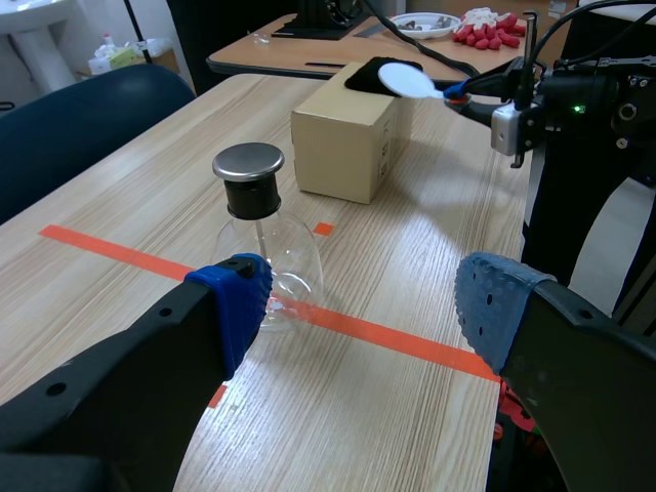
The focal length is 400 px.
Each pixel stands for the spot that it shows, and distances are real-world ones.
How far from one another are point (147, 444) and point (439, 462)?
243 mm

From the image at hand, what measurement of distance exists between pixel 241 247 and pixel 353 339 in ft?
0.406

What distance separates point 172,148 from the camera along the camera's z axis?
0.615m

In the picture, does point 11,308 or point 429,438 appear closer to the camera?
point 429,438

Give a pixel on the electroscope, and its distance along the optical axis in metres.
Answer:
[255,240], 0.305 metres

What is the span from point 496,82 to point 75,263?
49.0cm

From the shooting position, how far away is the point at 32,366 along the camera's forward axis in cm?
34.3

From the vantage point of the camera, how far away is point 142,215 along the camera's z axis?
492 millimetres

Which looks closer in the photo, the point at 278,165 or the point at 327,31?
the point at 278,165

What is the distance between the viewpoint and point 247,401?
1.018 feet

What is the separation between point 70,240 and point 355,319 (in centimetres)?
34.9

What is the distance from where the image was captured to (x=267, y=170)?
26.5cm

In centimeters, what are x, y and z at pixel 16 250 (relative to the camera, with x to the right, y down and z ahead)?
(-36.1, -0.5, 45.7)

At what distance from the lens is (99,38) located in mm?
2102

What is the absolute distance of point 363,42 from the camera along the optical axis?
92.1cm

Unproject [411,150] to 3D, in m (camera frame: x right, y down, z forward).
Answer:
(0.113, -0.148, 0.571)

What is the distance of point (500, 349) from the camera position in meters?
0.110
